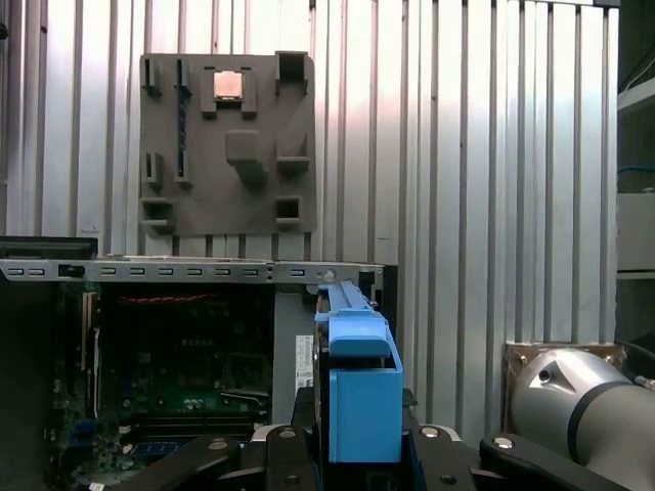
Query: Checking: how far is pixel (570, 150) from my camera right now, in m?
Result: 0.542 meters, roughly.
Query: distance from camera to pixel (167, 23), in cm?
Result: That's 49.3 centimeters.
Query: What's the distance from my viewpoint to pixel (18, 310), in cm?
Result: About 39.8 centimeters.
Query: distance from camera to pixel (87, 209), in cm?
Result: About 48.2 centimeters from the camera.
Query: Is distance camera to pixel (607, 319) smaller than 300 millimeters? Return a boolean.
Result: False
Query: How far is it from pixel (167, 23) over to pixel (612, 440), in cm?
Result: About 66.8 centimeters.
